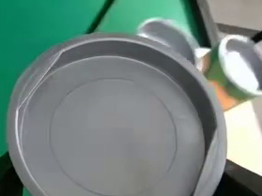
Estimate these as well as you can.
Which of the two, the cans at (115, 139) or the surface at (183, 27), is further from the camera? -> surface at (183, 27)
The surface at (225, 31) vs the surface at (115, 150): is the first one farther from the camera? -> yes
Please tell me whether the surface at (193, 134) or the surface at (55, 18) is farther from the camera. -> surface at (55, 18)
